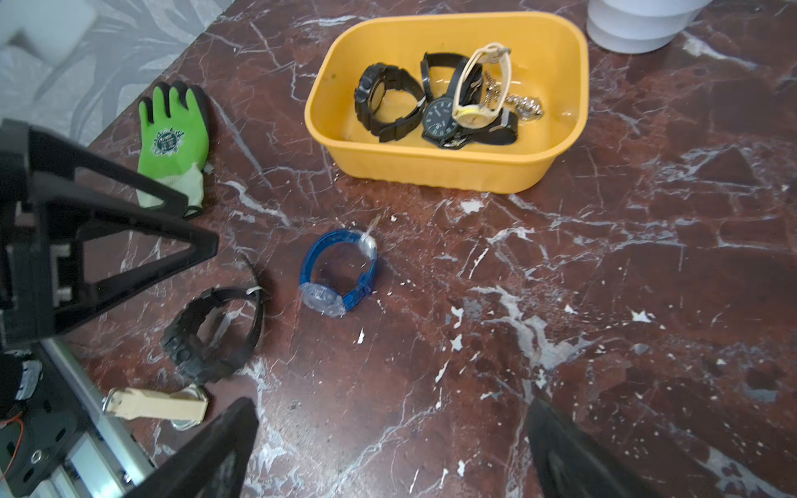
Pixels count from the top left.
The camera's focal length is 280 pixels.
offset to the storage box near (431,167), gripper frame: Right 0.04 metres, then up 0.04 metres, then forward 0.19 metres
